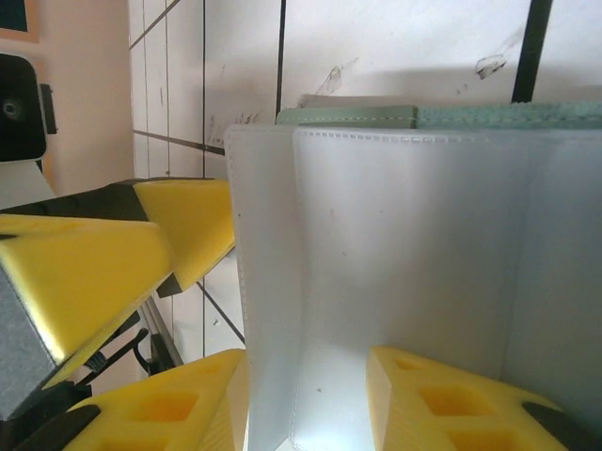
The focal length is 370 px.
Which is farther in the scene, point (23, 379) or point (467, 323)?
point (23, 379)

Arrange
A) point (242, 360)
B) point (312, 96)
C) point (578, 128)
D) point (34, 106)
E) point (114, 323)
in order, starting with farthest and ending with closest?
point (34, 106)
point (312, 96)
point (114, 323)
point (242, 360)
point (578, 128)

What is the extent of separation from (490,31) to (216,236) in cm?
13.1

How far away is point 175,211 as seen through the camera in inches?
6.71

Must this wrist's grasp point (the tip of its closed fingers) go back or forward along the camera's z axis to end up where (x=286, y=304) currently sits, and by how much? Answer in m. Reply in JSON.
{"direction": "forward", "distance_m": 0.027}

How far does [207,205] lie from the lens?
0.547ft

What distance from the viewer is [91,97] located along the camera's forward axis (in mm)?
515

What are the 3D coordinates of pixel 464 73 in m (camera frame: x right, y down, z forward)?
(0.036, -0.034, 0.081)

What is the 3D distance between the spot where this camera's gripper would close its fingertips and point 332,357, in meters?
0.02

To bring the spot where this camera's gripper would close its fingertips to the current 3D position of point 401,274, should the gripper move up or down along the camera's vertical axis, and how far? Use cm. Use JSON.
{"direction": "up", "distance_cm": 2.4}

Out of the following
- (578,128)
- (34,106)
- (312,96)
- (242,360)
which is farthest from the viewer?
(34,106)

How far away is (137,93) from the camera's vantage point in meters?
0.44

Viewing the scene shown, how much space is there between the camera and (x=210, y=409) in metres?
0.06

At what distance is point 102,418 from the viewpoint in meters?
0.06

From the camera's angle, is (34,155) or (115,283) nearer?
(115,283)

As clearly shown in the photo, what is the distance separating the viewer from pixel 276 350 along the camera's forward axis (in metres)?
0.12

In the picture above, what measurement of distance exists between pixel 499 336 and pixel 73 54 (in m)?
0.60

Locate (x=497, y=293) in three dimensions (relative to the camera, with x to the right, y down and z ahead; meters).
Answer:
(0.039, 0.013, 0.072)

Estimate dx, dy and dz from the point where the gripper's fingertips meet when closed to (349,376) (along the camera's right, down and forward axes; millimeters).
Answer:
(12, 9, 16)

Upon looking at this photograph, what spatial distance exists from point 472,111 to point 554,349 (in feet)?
0.16

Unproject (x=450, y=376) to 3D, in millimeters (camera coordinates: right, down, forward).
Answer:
(29, 29, 72)

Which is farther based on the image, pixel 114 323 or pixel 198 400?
pixel 114 323

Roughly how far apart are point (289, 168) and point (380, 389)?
6.2 cm

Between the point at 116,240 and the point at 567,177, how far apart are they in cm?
10.2

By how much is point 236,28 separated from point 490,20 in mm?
140

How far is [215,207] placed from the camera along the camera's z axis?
0.17 metres

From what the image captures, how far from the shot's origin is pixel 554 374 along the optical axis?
0.07 meters
